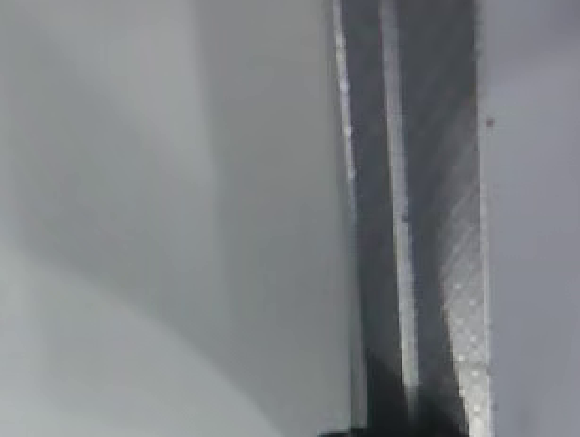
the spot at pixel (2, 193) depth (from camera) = 135 millimeters.
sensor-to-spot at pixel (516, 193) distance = 128 millimeters.
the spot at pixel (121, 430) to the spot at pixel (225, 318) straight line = 25 millimeters.
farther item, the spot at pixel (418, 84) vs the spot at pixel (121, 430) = The spot at pixel (121, 430).
